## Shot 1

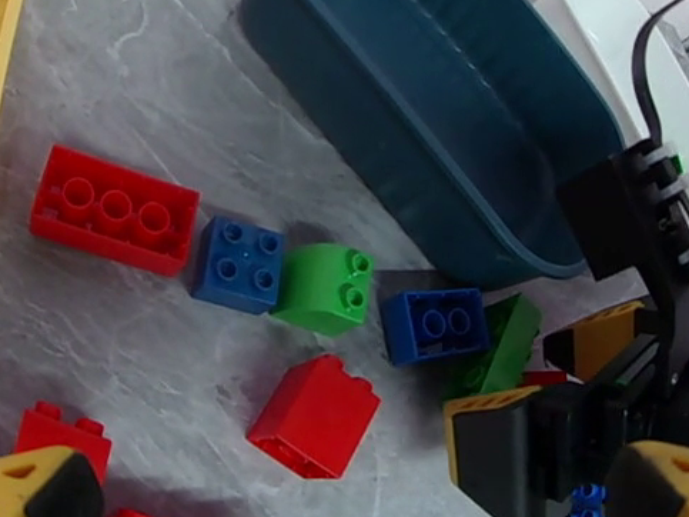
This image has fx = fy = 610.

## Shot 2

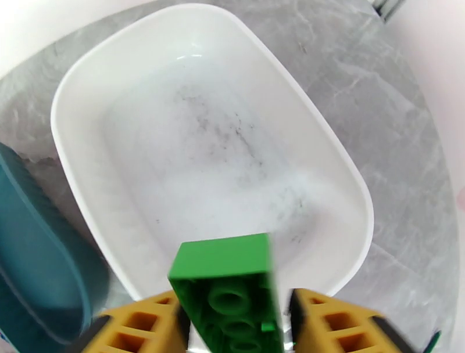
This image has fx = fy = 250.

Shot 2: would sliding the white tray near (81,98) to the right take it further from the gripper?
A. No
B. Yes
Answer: A
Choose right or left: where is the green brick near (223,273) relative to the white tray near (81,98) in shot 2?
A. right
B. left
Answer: A
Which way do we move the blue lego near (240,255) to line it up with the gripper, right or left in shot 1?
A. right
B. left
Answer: A
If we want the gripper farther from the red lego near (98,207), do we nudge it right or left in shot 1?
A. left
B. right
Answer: B
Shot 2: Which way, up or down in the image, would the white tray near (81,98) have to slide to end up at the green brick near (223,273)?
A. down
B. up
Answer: A
